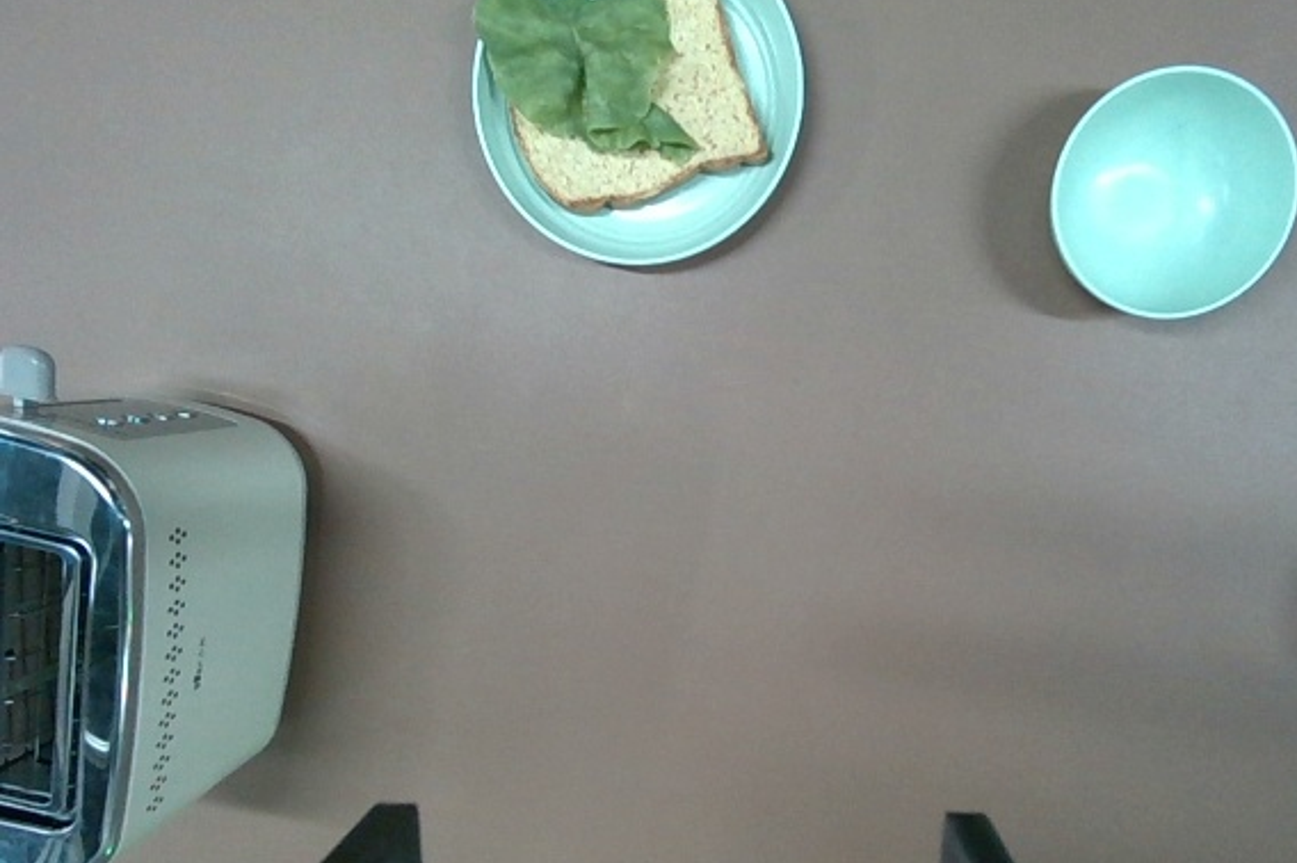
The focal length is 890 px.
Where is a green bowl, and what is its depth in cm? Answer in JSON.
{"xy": [1172, 190], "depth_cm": 52.9}
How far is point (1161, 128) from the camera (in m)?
0.51
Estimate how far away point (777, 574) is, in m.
0.60
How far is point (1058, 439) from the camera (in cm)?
57.1
